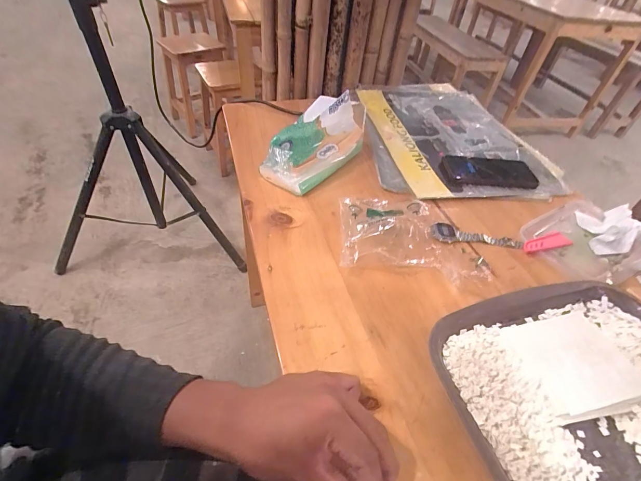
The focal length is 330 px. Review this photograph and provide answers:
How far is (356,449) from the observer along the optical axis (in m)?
0.24

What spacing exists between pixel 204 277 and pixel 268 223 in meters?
0.98

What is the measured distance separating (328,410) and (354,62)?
0.80 metres

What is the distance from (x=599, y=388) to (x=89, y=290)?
5.163 feet

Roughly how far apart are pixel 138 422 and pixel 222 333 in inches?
37.44

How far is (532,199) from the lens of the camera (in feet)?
1.90

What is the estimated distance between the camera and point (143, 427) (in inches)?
11.00

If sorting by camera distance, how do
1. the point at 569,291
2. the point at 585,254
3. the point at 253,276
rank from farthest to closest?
1. the point at 253,276
2. the point at 585,254
3. the point at 569,291

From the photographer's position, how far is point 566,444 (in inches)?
11.55

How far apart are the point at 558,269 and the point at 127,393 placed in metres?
0.54

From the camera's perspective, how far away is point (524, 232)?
0.52 metres

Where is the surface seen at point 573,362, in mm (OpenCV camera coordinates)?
(255, 123, 335)

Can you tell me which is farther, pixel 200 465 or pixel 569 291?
pixel 569 291

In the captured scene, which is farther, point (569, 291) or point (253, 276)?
point (253, 276)

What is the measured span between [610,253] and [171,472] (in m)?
0.64

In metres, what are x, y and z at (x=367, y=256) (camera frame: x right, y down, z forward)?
(0.060, 0.021, 0.427)

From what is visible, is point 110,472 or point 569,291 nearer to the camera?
point 110,472

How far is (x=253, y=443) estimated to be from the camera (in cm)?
25.2

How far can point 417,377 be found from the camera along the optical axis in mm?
335

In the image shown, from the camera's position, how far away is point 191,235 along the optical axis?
1.53m

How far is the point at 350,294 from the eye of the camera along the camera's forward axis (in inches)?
16.01

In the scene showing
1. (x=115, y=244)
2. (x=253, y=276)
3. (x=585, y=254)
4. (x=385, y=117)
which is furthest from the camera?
(x=115, y=244)

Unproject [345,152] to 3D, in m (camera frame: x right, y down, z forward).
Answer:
(0.044, -0.155, 0.588)
